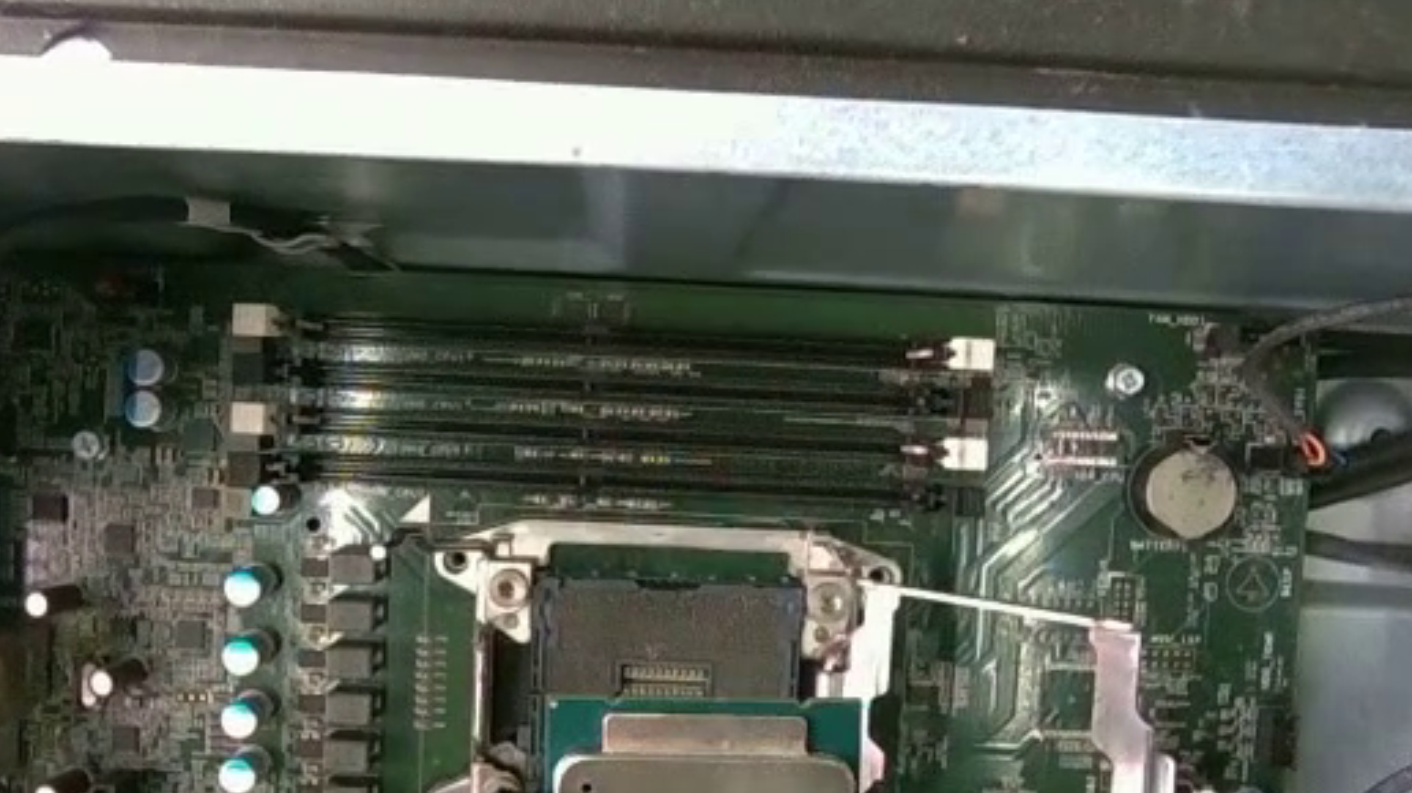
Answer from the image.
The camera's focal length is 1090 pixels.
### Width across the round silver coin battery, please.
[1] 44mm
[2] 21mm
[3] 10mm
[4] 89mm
[2] 21mm

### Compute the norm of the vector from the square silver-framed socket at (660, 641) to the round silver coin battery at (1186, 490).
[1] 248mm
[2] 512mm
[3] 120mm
[3] 120mm

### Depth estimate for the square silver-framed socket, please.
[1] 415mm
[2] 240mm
[2] 240mm

